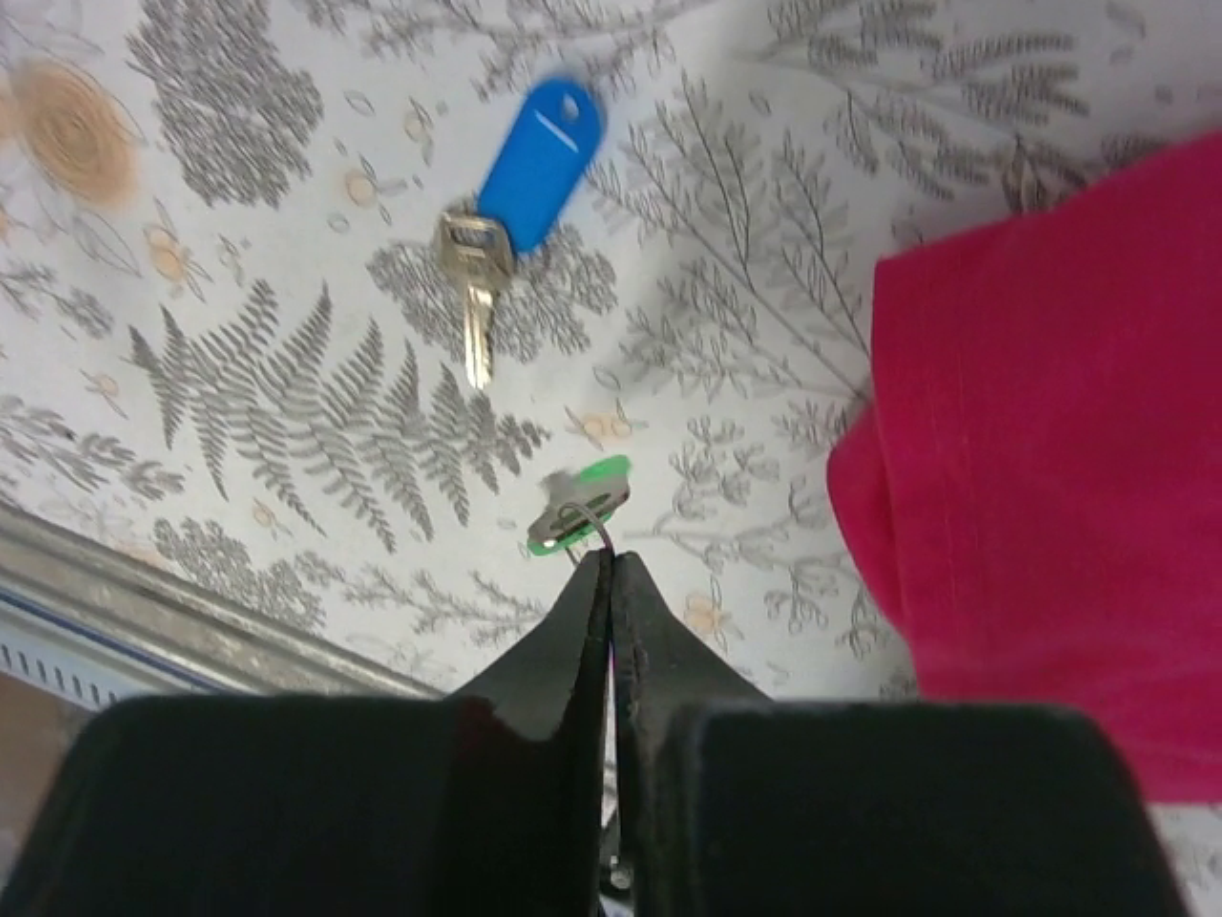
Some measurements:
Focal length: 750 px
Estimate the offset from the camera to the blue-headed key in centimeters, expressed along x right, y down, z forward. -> [-1.6, -8.1, 18.4]
